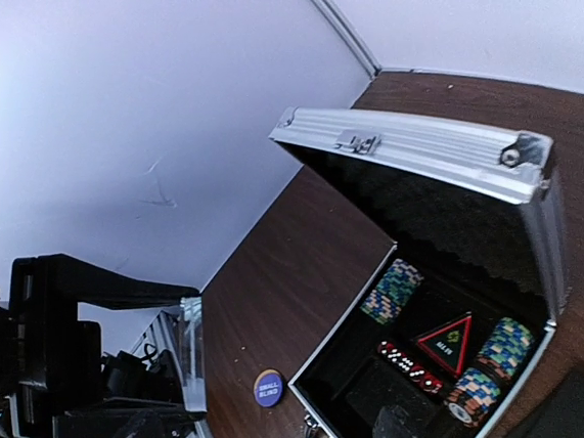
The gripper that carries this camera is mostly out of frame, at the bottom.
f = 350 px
Estimate the distance from the fingertips to the red-edged triangle. [cm]
27.8 centimetres away.
How far off are the gripper fingertips from the purple-blue disc? [cm]
36.6 centimetres in a straight line.
